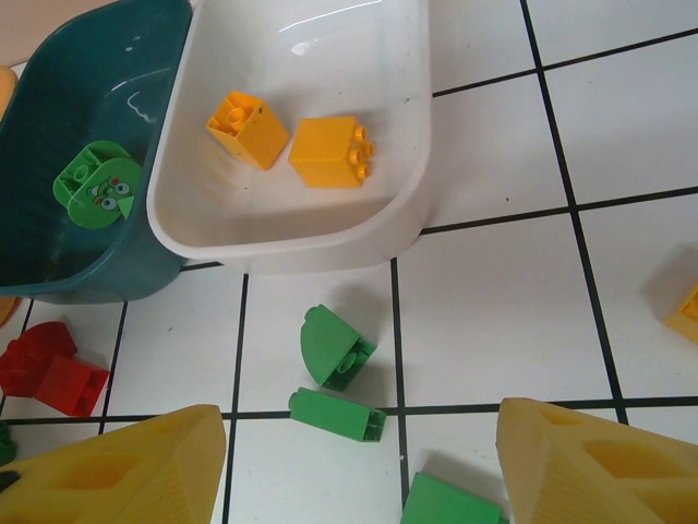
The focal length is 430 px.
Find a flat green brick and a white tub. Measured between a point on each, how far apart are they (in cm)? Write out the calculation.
Flat green brick: at (336, 415), depth ~ 20.1 cm
White tub: at (328, 55), depth ~ 33.0 cm
Offset in the image plane ~ 23.2 cm
Depth offset = 33.0 - 20.1 = 12.9 cm
Straight-line distance = sqrt(offset in the image plane**2 + depth offset**2) = sqrt(23.2**2 + 12.9**2) = 26.5 cm
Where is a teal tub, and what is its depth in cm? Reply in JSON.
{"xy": [87, 87], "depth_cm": 38.6}
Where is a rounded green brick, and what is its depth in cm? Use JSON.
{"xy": [333, 349], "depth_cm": 21.3}
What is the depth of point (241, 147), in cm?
28.2
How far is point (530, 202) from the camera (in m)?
0.239
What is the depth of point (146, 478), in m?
0.062
